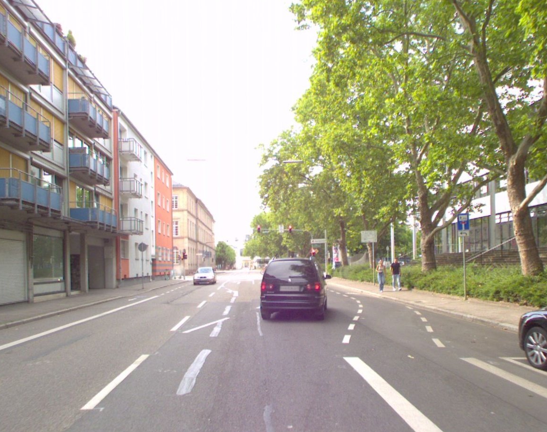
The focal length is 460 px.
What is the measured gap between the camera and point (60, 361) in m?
7.41

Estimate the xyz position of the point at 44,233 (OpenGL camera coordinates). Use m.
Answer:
(-10.48, -0.83, -20.35)

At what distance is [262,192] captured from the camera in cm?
4468

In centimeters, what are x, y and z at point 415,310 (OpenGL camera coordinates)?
(466, -313, -1515)

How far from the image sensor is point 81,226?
75.5ft

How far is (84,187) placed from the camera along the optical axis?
84.2 ft

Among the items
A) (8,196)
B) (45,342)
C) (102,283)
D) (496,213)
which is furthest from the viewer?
(496,213)

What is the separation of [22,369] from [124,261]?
26.4 metres

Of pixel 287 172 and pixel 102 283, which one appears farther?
pixel 287 172

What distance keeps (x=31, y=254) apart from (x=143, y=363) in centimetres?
1437

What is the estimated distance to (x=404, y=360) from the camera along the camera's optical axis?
720cm

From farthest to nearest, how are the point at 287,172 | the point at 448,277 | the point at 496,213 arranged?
the point at 287,172 > the point at 496,213 > the point at 448,277

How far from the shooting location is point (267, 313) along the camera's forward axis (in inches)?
483

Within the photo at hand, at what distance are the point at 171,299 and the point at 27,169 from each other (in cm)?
835

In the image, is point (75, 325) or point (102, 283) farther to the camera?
point (102, 283)

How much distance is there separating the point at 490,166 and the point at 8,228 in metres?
19.3

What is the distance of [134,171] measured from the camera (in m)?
36.5

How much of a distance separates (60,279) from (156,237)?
851 inches

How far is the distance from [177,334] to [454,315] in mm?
8574

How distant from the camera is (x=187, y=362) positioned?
279 inches

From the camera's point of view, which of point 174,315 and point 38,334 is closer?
point 38,334

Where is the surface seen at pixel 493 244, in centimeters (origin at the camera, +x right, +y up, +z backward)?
(1542, -213, -3301)

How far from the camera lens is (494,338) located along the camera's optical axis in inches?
366
